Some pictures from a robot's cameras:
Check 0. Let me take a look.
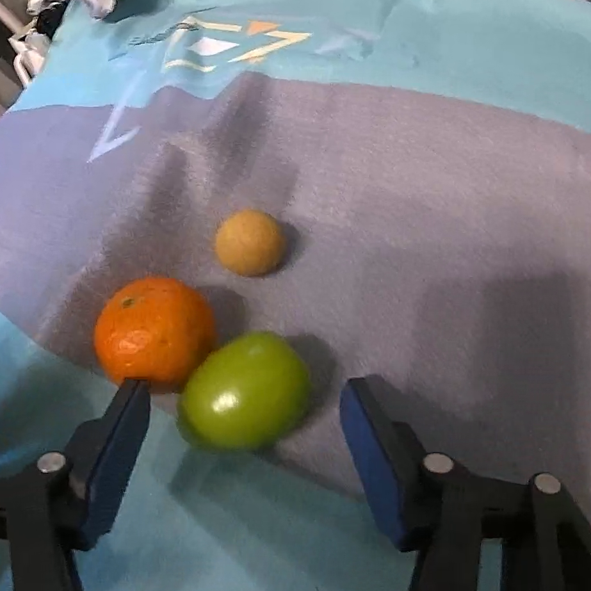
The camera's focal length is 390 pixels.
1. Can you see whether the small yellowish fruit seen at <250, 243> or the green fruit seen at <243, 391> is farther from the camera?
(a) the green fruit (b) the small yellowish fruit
(b)
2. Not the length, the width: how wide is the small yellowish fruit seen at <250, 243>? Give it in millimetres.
27 mm
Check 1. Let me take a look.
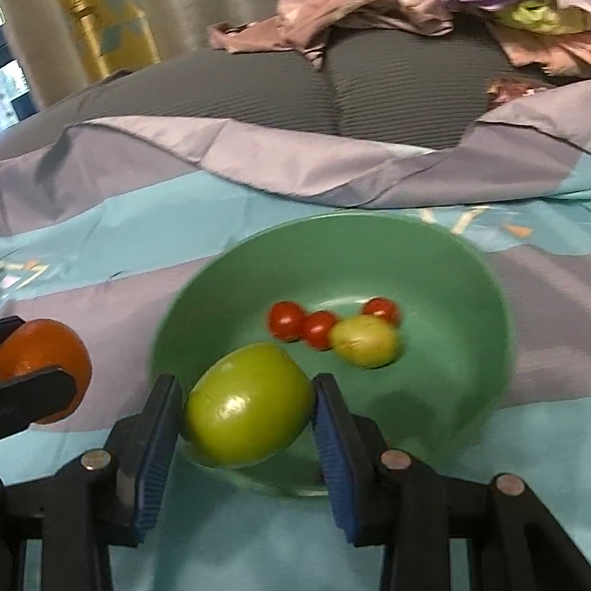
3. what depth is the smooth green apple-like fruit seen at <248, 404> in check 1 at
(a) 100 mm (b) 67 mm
(a)
